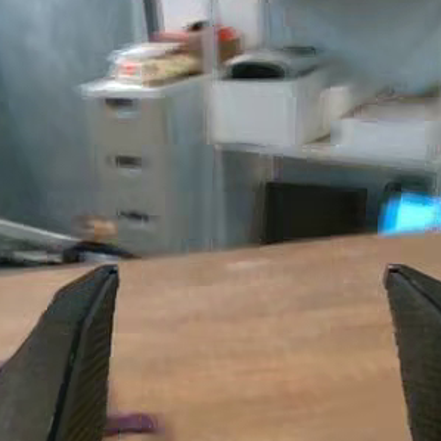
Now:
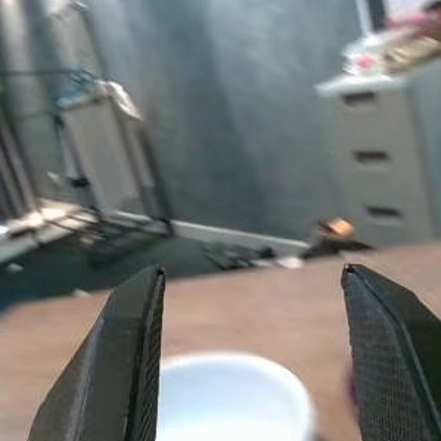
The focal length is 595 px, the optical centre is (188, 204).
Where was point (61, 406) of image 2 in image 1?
on the gripper
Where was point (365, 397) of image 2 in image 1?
on the gripper
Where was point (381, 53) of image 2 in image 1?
[143, 64]
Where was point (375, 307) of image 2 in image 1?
on the gripper
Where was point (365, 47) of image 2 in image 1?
[130, 56]
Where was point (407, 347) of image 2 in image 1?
on the gripper
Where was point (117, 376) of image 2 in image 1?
on the gripper
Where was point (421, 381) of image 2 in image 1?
on the gripper
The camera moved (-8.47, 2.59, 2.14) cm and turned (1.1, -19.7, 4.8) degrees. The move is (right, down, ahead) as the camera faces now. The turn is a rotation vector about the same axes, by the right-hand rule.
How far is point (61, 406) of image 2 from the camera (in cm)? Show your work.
In image 1: it moves with the camera, so can't triangulate
Estimated depth ≈ 7.1 cm
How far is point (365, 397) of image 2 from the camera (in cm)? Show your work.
In image 1: it moves with the camera, so can't triangulate
Estimated depth ≈ 9.0 cm
